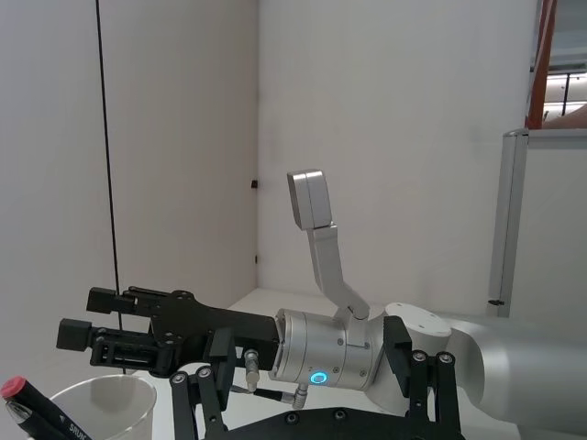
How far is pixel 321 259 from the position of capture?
0.281 meters

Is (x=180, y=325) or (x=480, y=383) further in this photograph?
(x=480, y=383)

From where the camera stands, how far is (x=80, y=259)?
44.7cm

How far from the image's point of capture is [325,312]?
0.813 meters

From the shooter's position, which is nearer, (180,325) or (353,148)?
(180,325)

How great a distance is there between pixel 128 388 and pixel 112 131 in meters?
0.320

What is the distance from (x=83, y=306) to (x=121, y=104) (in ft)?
0.885

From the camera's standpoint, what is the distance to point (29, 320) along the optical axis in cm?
39.4

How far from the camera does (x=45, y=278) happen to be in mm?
406

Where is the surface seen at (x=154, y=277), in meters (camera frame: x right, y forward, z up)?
(-0.223, 0.572, -0.100)

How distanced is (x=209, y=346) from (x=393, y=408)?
0.157 metres

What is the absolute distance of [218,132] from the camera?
70.2 centimetres

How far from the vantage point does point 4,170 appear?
0.359 metres

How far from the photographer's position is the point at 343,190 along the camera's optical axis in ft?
2.656

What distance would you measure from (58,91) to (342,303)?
38.8 cm

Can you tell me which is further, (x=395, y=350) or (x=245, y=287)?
(x=245, y=287)

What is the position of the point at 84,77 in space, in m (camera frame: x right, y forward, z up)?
(-0.253, 0.432, 0.165)
